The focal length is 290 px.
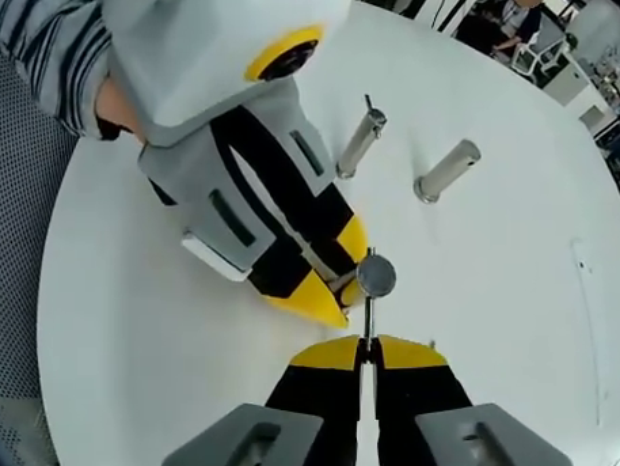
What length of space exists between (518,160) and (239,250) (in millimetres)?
383

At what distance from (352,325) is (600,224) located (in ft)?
1.840

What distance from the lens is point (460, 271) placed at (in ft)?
0.699

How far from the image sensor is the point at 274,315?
167 millimetres

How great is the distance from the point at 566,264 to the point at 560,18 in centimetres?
593.4

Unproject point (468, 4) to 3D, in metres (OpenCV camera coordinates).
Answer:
(1.011, -1.536, 1.255)

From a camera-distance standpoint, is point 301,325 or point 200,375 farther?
point 301,325

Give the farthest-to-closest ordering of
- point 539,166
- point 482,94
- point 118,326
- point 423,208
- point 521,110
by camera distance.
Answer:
1. point 521,110
2. point 482,94
3. point 539,166
4. point 423,208
5. point 118,326

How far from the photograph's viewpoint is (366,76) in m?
0.280

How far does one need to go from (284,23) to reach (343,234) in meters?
0.109

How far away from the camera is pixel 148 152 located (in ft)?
0.293

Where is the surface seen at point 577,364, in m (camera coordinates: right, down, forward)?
(0.310, 0.173, 0.205)

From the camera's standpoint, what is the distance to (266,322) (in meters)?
0.165

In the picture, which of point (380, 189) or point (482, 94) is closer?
point (380, 189)

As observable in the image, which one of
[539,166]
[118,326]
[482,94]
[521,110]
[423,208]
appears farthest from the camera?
[521,110]

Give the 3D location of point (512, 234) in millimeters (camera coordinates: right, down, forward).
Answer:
(210, 5, 248)

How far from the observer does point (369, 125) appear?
0.167m

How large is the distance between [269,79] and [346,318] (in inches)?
4.87

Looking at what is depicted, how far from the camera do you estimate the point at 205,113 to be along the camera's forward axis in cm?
9.2

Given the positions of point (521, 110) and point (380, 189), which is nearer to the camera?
point (380, 189)

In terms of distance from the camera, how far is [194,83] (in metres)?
0.063

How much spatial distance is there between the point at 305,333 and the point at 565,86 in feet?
11.685

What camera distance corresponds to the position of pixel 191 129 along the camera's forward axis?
0.310ft
